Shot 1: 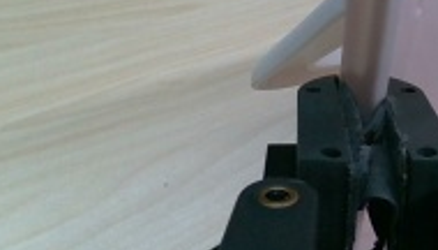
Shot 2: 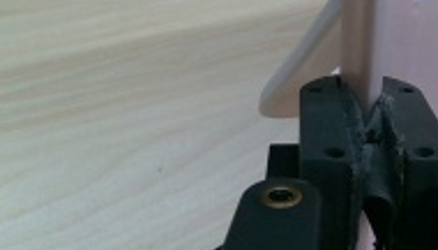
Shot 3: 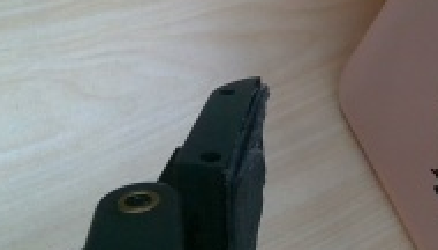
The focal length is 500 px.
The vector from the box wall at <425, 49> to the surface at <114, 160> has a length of 130 millimeters.
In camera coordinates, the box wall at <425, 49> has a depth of 160 millimeters.
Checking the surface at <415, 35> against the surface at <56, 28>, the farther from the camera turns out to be the surface at <56, 28>.
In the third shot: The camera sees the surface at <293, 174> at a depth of 220 millimeters.
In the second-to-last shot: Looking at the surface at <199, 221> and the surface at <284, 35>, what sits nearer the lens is the surface at <199, 221>.
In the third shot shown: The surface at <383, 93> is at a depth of 192 millimeters.
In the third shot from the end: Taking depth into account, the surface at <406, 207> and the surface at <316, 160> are 17 millimeters apart.
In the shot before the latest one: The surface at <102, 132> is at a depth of 291 millimeters.
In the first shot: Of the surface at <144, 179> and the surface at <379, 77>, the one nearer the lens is the surface at <379, 77>.
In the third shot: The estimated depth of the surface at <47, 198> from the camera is 207 millimeters.
